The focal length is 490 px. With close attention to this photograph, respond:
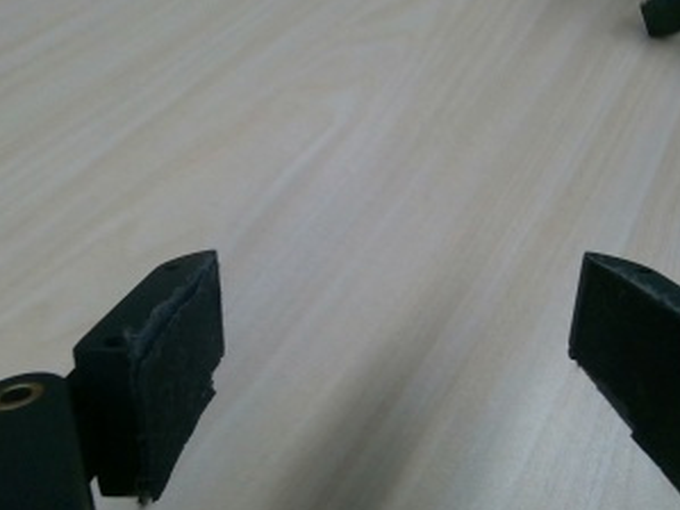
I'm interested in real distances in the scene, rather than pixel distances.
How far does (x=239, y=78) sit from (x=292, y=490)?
167 millimetres

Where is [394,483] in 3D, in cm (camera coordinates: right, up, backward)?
(1.6, -6.5, -14.1)

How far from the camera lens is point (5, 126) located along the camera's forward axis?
7.77 inches

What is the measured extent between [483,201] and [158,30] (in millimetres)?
169

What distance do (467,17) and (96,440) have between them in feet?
0.834

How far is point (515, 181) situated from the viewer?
0.197m

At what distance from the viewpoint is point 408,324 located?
16.4 centimetres

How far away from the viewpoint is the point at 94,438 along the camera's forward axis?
2.62 inches

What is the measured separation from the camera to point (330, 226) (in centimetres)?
18.2

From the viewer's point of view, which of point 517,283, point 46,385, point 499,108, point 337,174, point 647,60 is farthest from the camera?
point 647,60

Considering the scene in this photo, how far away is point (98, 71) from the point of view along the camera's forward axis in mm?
215

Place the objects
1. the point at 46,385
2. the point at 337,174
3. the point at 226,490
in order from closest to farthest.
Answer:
the point at 46,385
the point at 226,490
the point at 337,174

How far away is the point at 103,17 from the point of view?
9.16 inches

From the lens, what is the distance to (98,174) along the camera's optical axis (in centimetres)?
18.8

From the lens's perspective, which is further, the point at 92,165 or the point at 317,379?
the point at 92,165

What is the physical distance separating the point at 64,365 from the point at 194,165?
0.084m

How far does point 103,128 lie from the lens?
199mm

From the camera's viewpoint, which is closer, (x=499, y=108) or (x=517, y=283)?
(x=517, y=283)

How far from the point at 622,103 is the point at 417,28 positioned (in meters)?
0.103

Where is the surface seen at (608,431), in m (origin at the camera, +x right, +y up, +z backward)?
(0.083, -0.055, -0.150)

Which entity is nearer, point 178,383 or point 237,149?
point 178,383

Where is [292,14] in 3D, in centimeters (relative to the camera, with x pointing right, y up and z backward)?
(-2.3, 11.9, -24.1)

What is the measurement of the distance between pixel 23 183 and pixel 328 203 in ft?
0.372
